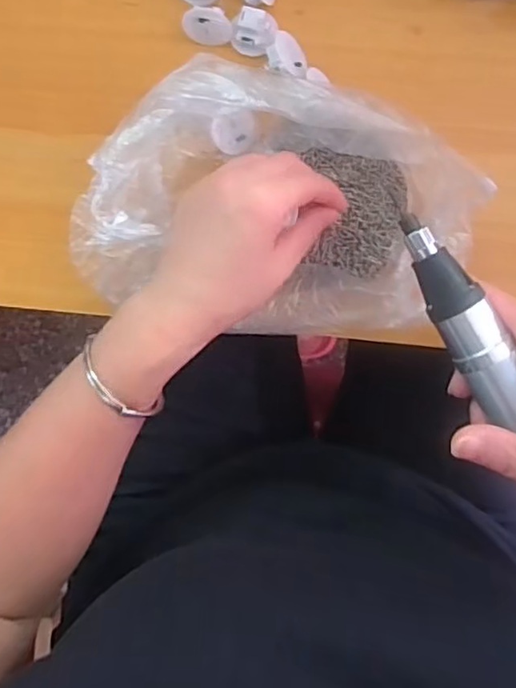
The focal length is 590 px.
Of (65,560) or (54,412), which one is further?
(65,560)

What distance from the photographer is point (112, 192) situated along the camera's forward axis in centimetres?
34.7

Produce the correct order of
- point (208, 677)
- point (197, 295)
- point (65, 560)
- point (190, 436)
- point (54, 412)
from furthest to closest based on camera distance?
1. point (190, 436)
2. point (65, 560)
3. point (54, 412)
4. point (197, 295)
5. point (208, 677)

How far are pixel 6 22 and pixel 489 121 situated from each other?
34.4 centimetres

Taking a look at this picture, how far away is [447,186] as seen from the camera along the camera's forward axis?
32.7 cm

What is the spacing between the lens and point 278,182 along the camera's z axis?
11.47 inches

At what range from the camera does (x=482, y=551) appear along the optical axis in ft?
1.053

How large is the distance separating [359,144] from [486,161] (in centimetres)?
9.9

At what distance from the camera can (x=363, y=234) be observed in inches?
14.53

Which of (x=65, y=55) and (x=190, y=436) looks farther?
(x=190, y=436)

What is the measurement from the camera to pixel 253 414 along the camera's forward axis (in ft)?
1.641

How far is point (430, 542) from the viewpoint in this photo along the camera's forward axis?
317 mm

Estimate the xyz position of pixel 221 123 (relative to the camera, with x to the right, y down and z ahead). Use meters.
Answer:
(-0.024, -0.144, 0.361)

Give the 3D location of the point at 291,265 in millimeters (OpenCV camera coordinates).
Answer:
(19, -47, 325)

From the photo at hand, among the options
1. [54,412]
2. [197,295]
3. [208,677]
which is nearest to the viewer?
[208,677]

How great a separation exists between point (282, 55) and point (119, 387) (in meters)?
0.222

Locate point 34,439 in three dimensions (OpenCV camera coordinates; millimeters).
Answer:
(-118, 45, 341)

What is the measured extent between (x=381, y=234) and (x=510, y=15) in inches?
7.08

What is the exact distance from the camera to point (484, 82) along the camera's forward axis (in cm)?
36.8

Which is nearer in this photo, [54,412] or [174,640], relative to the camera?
[174,640]

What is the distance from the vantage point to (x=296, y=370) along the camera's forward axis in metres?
0.548

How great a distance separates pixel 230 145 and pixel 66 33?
0.153 metres

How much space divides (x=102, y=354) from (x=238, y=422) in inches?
7.34
